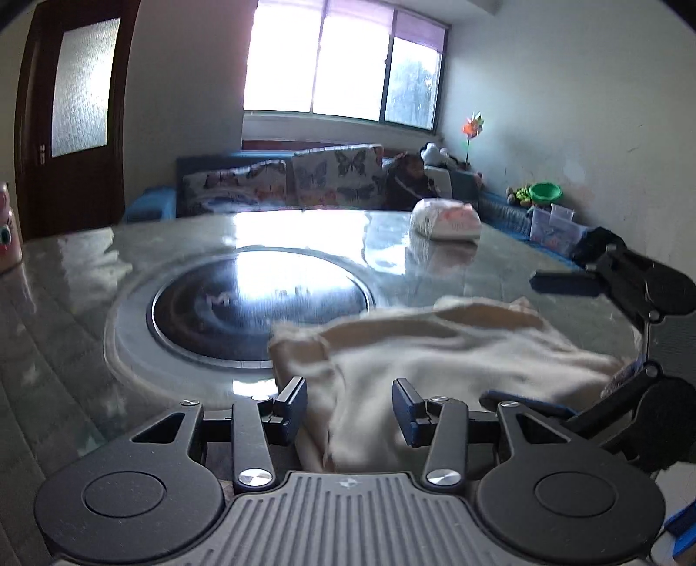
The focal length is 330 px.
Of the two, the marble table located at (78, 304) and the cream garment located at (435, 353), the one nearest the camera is the cream garment.
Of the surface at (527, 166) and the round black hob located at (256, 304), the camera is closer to the round black hob located at (256, 304).
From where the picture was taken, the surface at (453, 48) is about 242.2 centimetres away.
